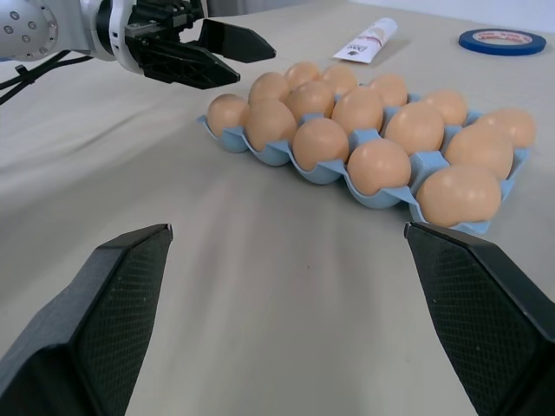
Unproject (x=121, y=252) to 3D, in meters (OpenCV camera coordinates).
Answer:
(-0.032, 0.010, 0.073)

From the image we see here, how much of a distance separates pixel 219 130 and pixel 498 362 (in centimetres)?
27.1

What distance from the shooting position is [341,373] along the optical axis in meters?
0.154

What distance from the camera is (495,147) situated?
0.226 metres

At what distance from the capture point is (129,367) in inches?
2.81

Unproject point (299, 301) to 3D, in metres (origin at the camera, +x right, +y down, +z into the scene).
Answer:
(0.016, 0.051, 0.187)

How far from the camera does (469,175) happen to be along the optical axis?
204 millimetres

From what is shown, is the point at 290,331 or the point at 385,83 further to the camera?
the point at 385,83

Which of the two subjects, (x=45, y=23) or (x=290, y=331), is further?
(x=45, y=23)

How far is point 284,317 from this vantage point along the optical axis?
0.180 meters

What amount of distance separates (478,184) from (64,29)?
326 mm

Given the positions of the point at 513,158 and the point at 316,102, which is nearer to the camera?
the point at 513,158

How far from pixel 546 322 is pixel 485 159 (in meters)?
0.199

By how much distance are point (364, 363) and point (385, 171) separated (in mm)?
119

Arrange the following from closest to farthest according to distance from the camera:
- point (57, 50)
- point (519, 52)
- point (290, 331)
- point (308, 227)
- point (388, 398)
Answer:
point (388, 398) → point (290, 331) → point (308, 227) → point (57, 50) → point (519, 52)

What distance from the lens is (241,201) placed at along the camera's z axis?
26.0cm

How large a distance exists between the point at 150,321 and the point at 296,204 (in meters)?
0.178

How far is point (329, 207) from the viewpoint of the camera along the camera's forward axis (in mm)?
247

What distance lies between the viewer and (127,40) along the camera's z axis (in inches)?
10.63

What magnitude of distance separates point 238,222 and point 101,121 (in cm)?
25.2

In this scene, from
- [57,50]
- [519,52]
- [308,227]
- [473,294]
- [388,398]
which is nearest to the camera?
[473,294]

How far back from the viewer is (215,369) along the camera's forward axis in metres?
0.161

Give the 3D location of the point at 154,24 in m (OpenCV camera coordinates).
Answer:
(-0.095, -0.150, 0.277)
